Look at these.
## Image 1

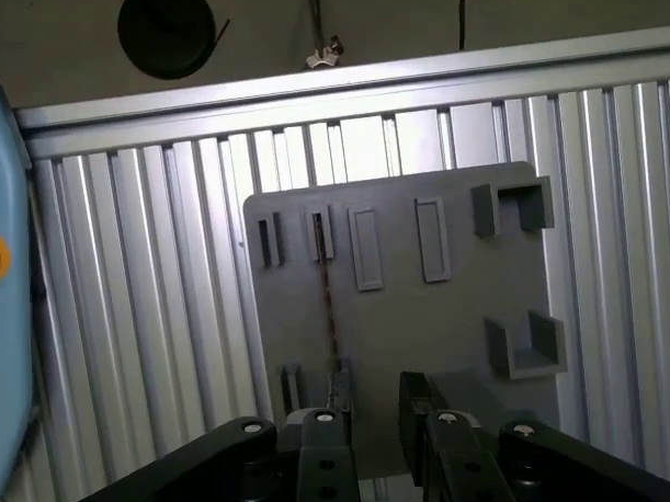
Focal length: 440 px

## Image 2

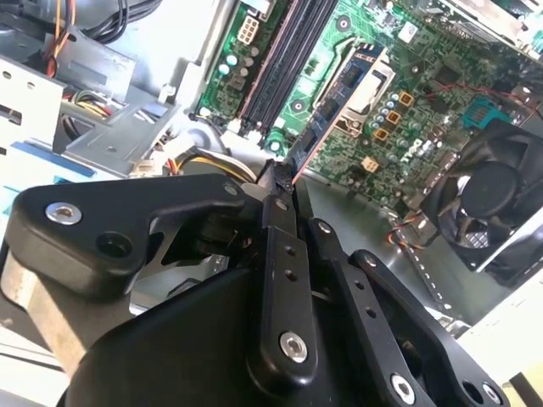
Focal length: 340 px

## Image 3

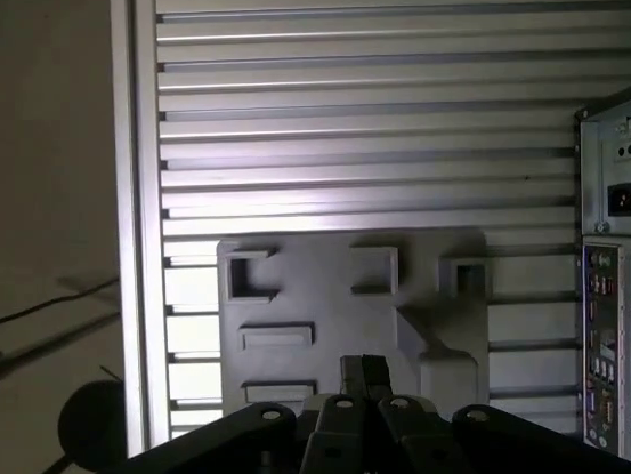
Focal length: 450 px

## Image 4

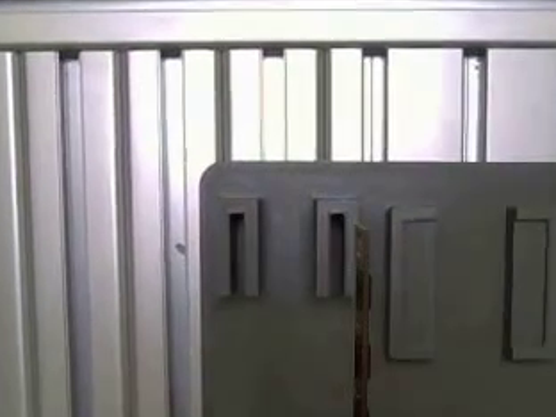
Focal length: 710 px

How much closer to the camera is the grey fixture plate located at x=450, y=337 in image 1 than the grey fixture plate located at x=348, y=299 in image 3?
54mm
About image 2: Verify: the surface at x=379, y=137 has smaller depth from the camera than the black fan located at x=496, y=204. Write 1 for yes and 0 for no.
0
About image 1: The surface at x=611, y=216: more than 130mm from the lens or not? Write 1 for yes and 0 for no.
1
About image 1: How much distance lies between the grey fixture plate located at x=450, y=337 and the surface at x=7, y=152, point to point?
320mm
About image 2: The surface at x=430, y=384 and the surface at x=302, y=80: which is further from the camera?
the surface at x=302, y=80
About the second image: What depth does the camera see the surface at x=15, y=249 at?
65mm
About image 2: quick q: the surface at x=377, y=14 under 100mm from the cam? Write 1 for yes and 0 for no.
0
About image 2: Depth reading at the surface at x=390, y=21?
272mm
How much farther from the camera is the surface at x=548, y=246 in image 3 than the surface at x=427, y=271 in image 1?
65mm
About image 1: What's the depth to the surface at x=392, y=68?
305mm
